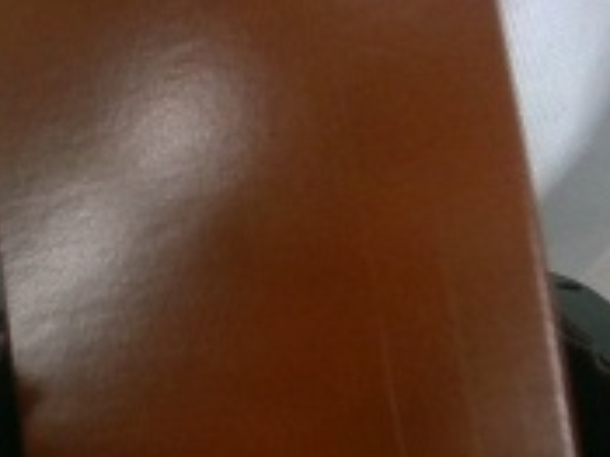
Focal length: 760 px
Where in the image can you see a glossy reddish-brown rectangular box? Answer: (259, 259)
i need the depth for the surface at (388, 172) Answer: about 73 mm
Quick one: depth of the surface at (200, 291)? Answer: about 71 mm
